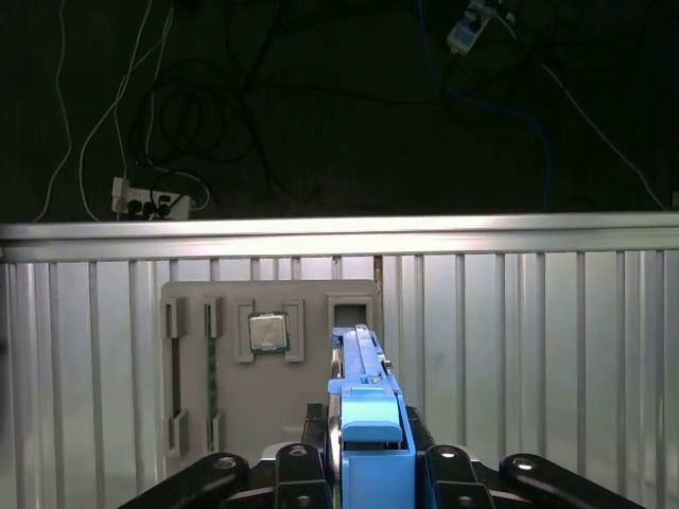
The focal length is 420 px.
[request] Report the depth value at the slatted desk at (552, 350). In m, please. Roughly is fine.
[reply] 0.4 meters
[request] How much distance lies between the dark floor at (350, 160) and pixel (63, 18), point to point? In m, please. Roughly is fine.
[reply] 1.0 meters
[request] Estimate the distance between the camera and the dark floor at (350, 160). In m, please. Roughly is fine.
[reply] 1.2 meters
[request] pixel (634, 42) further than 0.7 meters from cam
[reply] yep
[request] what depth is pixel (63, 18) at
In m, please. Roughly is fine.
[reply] 1.2 meters
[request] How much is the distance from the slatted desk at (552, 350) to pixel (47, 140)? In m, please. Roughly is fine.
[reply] 1.4 meters
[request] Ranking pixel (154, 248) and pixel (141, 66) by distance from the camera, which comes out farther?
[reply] pixel (141, 66)
